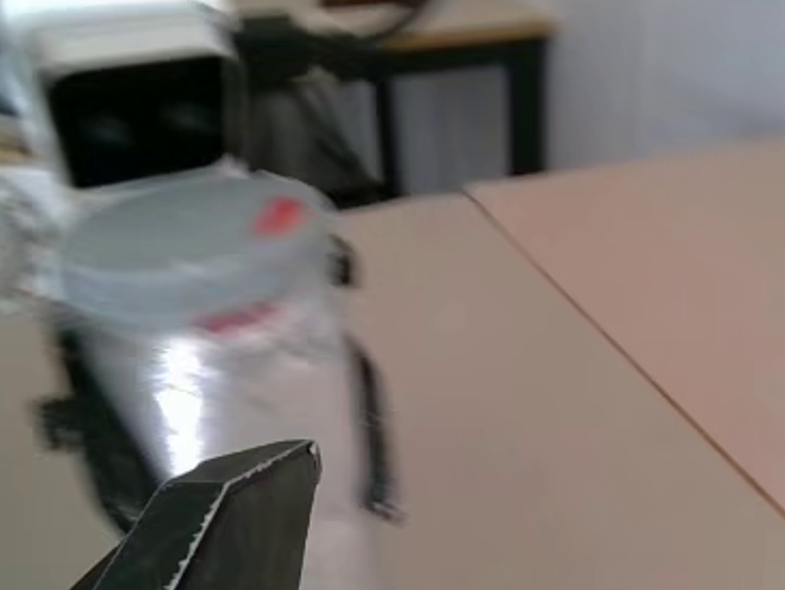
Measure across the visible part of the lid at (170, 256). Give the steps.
Real span ≈ 5.0 cm
Edge pixels: (65, 290), (329, 205)
Span in pixels = √((329 - 65)² + (290 - 205)²) = 277 px
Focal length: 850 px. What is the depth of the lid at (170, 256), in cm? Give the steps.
Depth = focal length · real span / span in pixels = 850 · 5.0 / 277 = 15.3 cm
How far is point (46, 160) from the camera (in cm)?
19.6
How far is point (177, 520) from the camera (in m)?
0.07
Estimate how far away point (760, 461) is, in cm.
42.1
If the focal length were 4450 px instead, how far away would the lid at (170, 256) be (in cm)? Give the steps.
Depth = focal length · real span / span in pixels = 4450 · 5.0 / 277 = 80.3 cm
